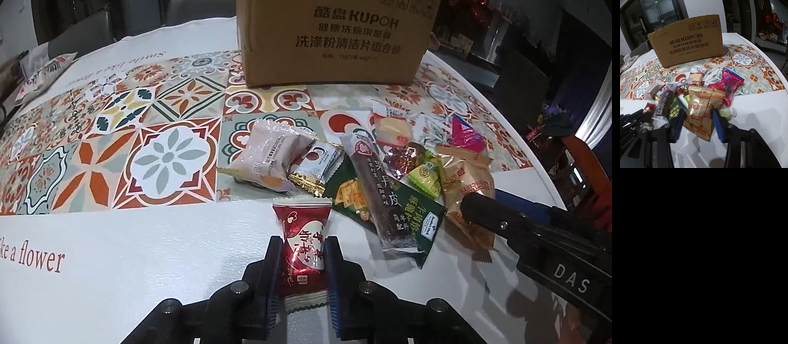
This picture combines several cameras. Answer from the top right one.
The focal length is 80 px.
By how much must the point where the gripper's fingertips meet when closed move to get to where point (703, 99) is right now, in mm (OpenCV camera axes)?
(7, -21, -10)

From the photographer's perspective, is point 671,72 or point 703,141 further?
point 671,72

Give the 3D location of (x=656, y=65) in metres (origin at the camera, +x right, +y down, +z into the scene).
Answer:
(-0.230, -0.096, 0.334)

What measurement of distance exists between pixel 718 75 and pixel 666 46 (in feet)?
0.62

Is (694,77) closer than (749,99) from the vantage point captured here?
No

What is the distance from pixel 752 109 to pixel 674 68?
270 mm

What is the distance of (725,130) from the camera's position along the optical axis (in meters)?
0.07

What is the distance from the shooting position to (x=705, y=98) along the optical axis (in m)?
0.12

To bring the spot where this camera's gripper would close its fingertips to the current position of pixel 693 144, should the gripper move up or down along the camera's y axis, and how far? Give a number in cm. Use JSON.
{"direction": "down", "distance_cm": 6.0}

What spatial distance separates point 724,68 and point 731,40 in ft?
1.10

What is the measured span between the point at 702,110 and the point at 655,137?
0.07 meters

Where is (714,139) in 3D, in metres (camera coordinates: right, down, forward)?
(0.020, 0.094, 0.110)

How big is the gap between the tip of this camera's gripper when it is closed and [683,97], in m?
0.07

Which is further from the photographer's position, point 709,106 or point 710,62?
point 710,62

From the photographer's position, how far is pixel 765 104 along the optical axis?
133mm

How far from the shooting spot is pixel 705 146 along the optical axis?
0.340ft

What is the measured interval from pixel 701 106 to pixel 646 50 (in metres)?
1.00

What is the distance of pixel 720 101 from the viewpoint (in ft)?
0.39

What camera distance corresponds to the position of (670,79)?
23.3cm

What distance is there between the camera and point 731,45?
1.114ft

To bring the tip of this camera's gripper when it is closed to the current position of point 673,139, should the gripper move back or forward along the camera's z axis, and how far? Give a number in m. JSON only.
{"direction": "back", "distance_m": 0.071}

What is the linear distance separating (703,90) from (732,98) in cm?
7.2

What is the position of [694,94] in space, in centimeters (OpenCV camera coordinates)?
(-1.5, 1.7, 12.4)

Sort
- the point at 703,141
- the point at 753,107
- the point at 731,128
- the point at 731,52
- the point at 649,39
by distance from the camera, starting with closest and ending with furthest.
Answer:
the point at 731,128 → the point at 703,141 → the point at 753,107 → the point at 649,39 → the point at 731,52

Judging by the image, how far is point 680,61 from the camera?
273 millimetres

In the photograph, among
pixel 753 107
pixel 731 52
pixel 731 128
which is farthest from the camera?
pixel 731 52

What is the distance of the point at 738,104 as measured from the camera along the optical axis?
0.15 meters
